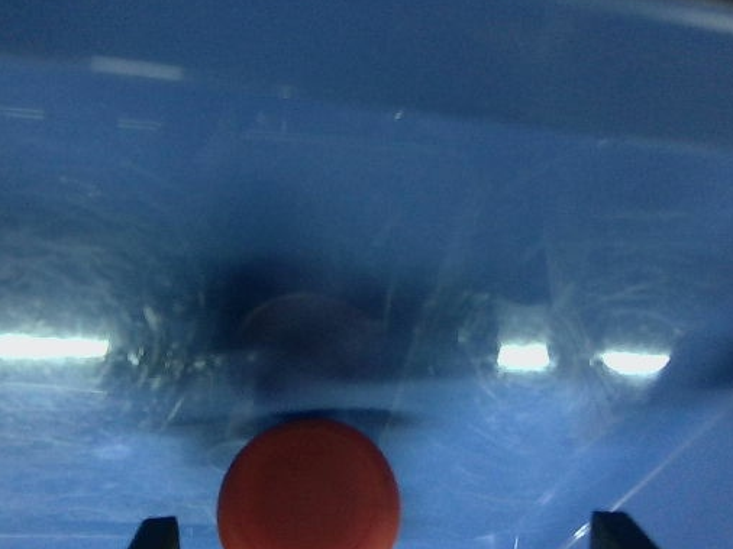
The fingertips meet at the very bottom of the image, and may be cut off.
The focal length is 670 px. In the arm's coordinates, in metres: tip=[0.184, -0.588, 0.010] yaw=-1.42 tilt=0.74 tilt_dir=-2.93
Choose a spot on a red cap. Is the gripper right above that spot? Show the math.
Red cap: at (310, 509)
Going straight down, the gripper lands at: (372, 467)
Gap right in the picture: about -0.016 m
Gap up in the picture: about 0.028 m (as if seen from straight overhead; perspective puts the point's pixel below the landing spot)
Picture right, in the arm's axes = (cos(yaw), sin(yaw)) = (cos(-1.42), sin(-1.42)) = (0.150, -0.989)
Picture up, in the arm's axes = (-sin(yaw), cos(yaw)) = (0.989, 0.150)
Move = gap right * picture right + gap up * picture up = -0.016 * (0.150, -0.989) + 0.028 * (0.989, 0.150) = (0.025, 0.020) m
Target = tip + move = (0.184, -0.588) + (0.025, 0.020) = (0.209, -0.568) m
Length of the move = sqrt(0.025^2 + 0.020^2) = 0.032 m
Lined up (within 0.02 m)? 0.032 >= 0.02, so no
